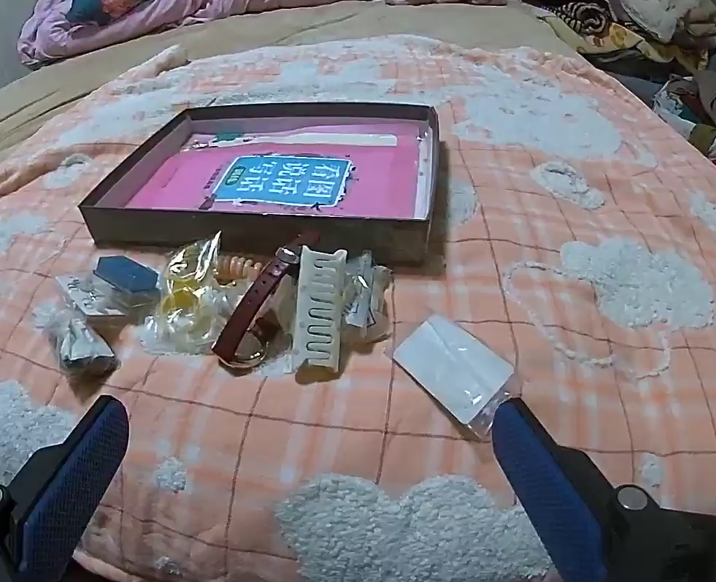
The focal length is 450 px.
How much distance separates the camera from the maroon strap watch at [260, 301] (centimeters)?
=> 27.2cm
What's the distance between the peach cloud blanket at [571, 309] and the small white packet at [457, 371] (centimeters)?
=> 10.7cm
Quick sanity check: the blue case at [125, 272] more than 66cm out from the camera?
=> nope
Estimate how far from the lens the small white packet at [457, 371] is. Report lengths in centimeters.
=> 24.4cm
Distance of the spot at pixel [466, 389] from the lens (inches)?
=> 9.3in
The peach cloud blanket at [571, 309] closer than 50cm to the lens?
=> yep
